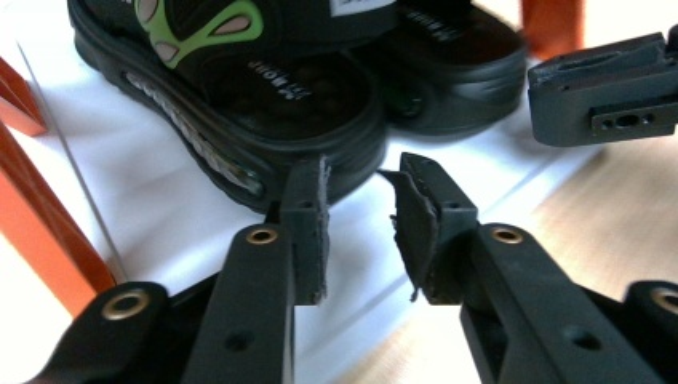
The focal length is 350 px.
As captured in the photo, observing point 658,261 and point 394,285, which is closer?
point 394,285

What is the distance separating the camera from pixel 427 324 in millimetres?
120

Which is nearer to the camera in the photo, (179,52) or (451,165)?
(179,52)

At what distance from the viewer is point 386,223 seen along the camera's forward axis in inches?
5.20

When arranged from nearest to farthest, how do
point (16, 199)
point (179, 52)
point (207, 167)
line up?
point (16, 199), point (179, 52), point (207, 167)

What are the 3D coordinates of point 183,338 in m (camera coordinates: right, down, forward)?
(-0.028, 0.026, 0.062)

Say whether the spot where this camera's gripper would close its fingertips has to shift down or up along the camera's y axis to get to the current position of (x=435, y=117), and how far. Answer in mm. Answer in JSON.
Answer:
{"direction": "up", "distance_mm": 33}

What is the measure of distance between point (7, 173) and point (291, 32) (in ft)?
0.238

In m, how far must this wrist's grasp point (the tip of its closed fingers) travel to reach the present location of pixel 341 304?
0.036

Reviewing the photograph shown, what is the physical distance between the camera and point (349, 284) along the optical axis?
0.385 ft

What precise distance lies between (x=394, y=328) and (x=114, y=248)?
3.82 inches

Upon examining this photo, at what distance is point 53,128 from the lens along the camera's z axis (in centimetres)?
14.3

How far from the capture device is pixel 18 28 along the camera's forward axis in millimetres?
179

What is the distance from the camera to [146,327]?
0.175 ft

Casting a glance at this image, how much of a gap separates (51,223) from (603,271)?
0.595 ft

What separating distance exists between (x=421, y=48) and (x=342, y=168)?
0.215 feet

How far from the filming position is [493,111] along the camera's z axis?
0.145 meters

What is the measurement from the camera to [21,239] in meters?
0.071

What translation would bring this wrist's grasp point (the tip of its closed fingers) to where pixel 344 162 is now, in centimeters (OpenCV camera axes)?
(-0.8, -1.2, 0.4)

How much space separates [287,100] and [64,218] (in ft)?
0.244

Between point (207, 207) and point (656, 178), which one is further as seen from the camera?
point (656, 178)

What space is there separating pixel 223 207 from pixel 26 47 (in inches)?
5.57

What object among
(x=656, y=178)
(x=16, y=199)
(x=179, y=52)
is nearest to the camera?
(x=16, y=199)

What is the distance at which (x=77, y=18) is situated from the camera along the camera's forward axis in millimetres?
146

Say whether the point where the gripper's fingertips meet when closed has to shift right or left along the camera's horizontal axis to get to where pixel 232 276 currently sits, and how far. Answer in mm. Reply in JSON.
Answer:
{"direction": "left", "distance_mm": 28}

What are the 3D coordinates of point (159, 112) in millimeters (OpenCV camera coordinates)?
(-78, -34, 149)

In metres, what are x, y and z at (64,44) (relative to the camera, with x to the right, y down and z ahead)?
(-0.139, -0.075, 0.175)
